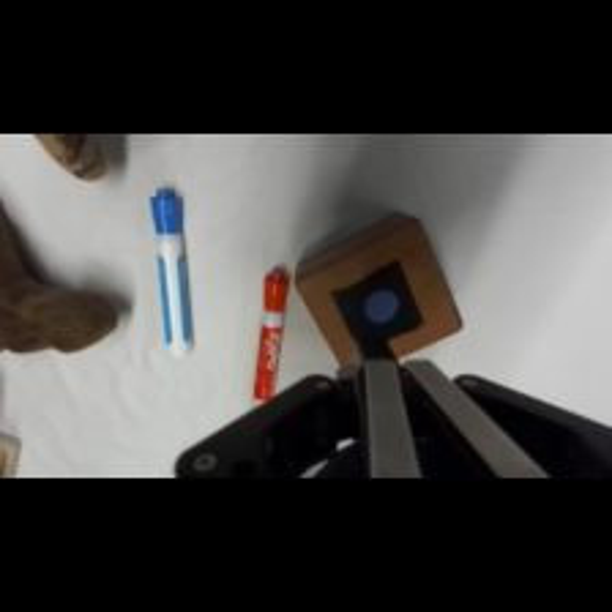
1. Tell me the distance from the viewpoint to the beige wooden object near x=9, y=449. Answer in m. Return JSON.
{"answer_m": 0.295}
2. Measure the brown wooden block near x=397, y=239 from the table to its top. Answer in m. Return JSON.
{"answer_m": 0.045}
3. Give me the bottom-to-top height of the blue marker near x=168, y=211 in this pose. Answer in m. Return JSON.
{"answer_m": 0.016}
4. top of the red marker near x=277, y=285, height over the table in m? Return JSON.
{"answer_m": 0.017}
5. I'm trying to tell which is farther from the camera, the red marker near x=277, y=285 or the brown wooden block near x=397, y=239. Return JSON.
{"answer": "red marker"}
